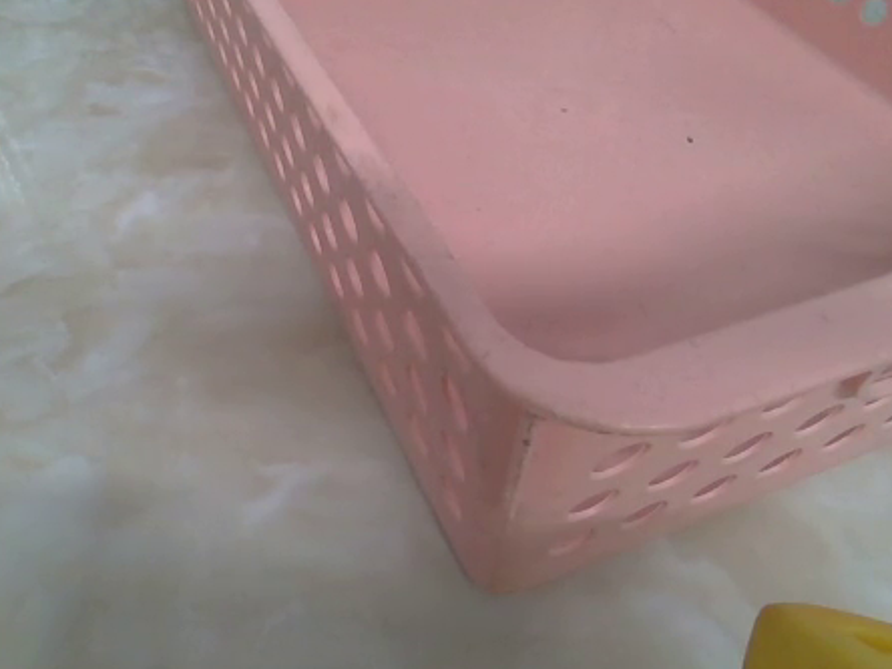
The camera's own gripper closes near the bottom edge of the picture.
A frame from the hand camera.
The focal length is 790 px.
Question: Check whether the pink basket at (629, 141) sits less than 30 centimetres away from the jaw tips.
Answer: yes

